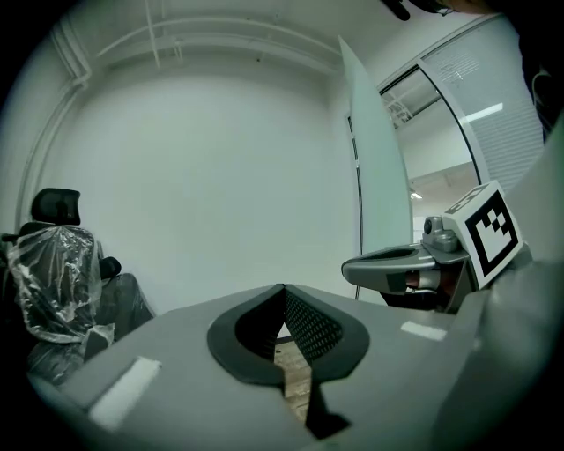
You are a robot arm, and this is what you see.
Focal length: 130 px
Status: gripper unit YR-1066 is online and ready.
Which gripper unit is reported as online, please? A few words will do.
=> Unit YR-1066
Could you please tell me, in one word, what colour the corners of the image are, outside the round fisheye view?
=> Black
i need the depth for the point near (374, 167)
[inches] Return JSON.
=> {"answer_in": 35.7}
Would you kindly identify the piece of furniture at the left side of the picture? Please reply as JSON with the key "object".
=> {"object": "office chair"}
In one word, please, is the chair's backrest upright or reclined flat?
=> Upright
